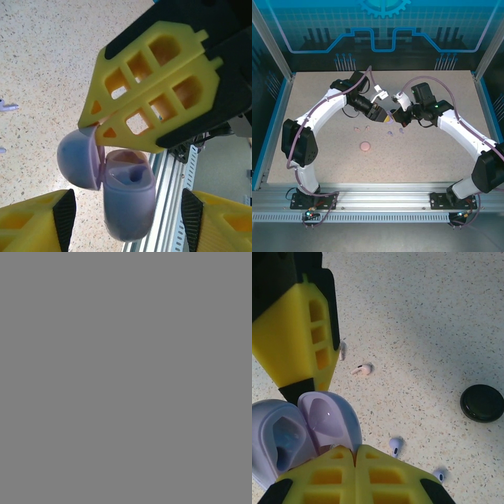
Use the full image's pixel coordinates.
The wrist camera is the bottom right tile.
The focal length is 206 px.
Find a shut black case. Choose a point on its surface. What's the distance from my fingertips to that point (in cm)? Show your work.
Where the fingertips would meet: at (355, 456), depth ≈ 9.3 cm
Shut black case: at (482, 403), depth ≈ 25.2 cm
Forward = object depth − fingertip depth = 25.2 − 9.3 = 15.9 cm
Right of the fingertips ≈ 16.0 cm
Down from the fingertips ≈ -0.6 cm
Straight-line distance = √(forward² + right² + down²) = √(15.9² + 16.0² + (-0.6)²) = 22.6 cm
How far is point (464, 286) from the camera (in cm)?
33.8
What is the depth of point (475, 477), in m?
0.242
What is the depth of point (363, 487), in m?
0.058
